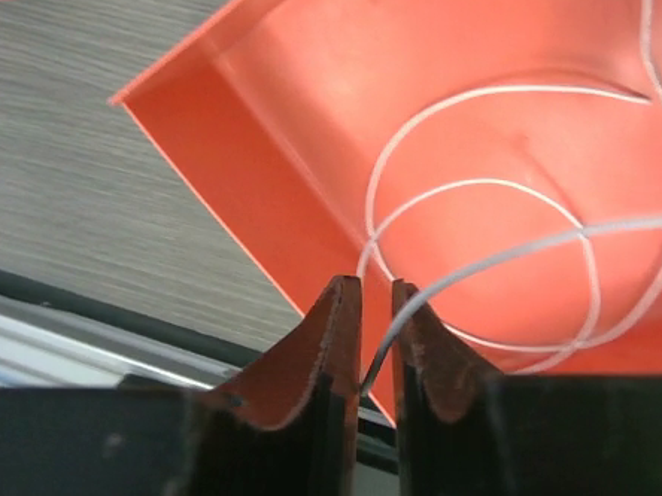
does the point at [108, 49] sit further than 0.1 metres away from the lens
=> yes
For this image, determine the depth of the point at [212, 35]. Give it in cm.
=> 18.3
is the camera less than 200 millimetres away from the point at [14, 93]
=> no
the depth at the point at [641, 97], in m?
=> 0.193
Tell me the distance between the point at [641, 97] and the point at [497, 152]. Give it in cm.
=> 5.5
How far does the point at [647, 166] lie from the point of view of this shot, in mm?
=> 205
